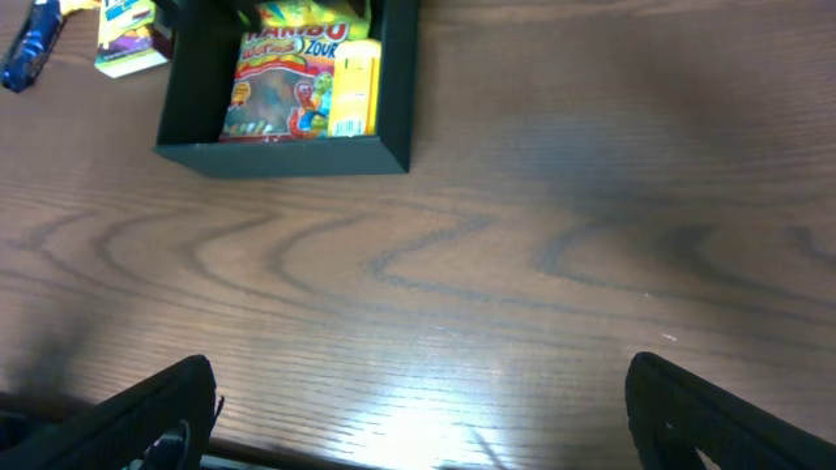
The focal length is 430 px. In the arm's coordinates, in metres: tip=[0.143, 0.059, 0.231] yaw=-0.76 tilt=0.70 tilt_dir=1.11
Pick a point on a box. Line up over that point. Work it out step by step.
Box: pixel (370, 154)
Where the gripper would land: (491, 350)
Error right in the picture ≈ -0.084 m
Error up in the picture ≈ 0.148 m
Picture right, in the arm's axes = (cos(yaw), sin(yaw)) = (cos(-0.76), sin(-0.76)) = (0.725, -0.689)
Picture up, in the arm's axes = (-sin(yaw), cos(yaw)) = (0.689, 0.725)
Move = error right × picture right + error up × picture up = -0.084 × (0.725, -0.689) + 0.148 × (0.689, 0.725) = (0.041, 0.165) m
Target = tip + move = (0.143, 0.059) + (0.041, 0.165) = (0.184, 0.224) m
Length of the move = √(0.041² + 0.165²) = 0.170 m
Lined up already (within 0.02 m)? 0.170 ≥ 0.02, so no
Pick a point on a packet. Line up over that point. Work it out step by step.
Packet: pixel (282, 86)
Where the gripper would land: (491, 350)
Error right in the picture ≈ -0.179 m
Error up in the picture ≈ 0.234 m
Picture right, in the arm's axes = (cos(yaw), sin(yaw)) = (cos(-0.76), sin(-0.76)) = (0.725, -0.689)
Picture up, in the arm's axes = (-sin(yaw), cos(yaw)) = (0.689, 0.725)
Move = error right × picture right + error up × picture up = -0.179 × (0.725, -0.689) + 0.234 × (0.689, 0.725) = (0.031, 0.293) m
Target = tip + move = (0.143, 0.059) + (0.031, 0.293) = (0.174, 0.352) m
Length of the move = √(0.031² + 0.293²) = 0.295 m
Lined up already (within 0.02 m)? 0.295 ≥ 0.02, so no
